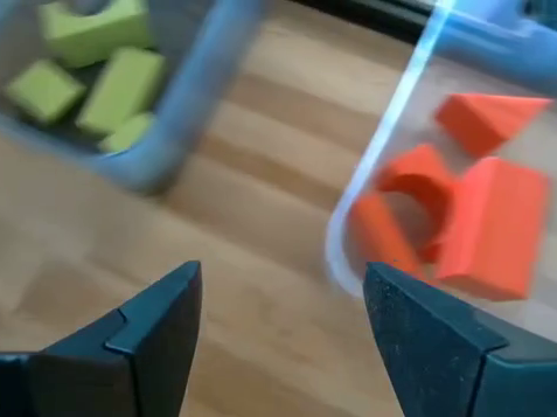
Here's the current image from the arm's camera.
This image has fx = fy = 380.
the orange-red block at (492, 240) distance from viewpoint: 16.7 cm
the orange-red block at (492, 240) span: 6.4 cm
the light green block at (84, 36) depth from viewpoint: 23.7 cm
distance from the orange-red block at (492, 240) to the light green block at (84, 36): 25.5 cm
